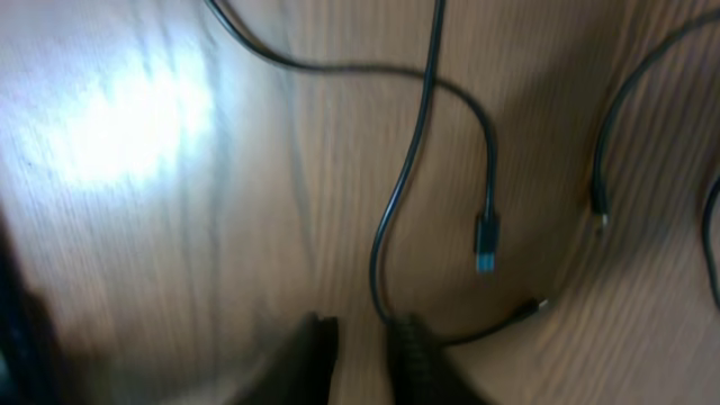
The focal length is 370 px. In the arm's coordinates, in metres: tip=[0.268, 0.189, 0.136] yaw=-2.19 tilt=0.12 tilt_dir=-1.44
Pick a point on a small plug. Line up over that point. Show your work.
Small plug: at (488, 223)
Spot straight below the gripper: (341, 169)
Offset right in the image ≈ 0.101 m
Offset up in the image ≈ -0.038 m
Image right, in the arm's axes = (cos(yaw), sin(yaw)) = (cos(-2.19), sin(-2.19)) = (-0.580, -0.814)
Image up, in the arm's axes = (-sin(yaw), cos(yaw)) = (0.814, -0.580)
Move = offset right · image right + offset up · image up = 0.101 · (-0.580, -0.814) + (-0.038) · (0.814, -0.580) = (-0.090, -0.060) m
New position = tip + move = (0.268, 0.189) + (-0.090, -0.060) = (0.178, 0.129) m
Length of the move = √((-0.090)² + (-0.060)²) = 0.108 m
Already lined up (within 0.02 m)? 0.108 ≥ 0.02, so no
